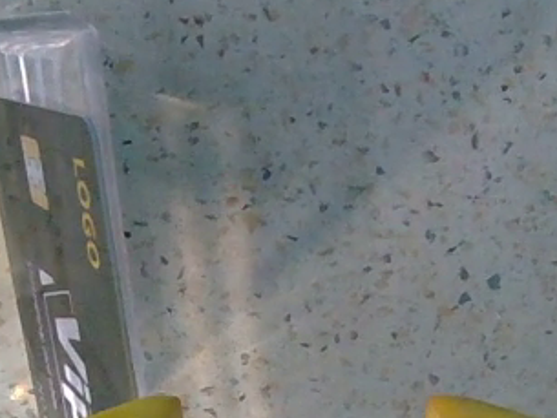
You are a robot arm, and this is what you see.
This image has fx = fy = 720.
From this vantage point, how far off is the spot at pixel (232, 230)?
6 in

Camera-wise, the spot at pixel (285, 41) or the spot at pixel (294, 386), which is closer?
the spot at pixel (285, 41)

From the camera, how far is the spot at pixel (15, 336)?
6 in

Give me the direct distance from the spot at pixel (508, 250) to the spot at pixel (285, 41).
3 in

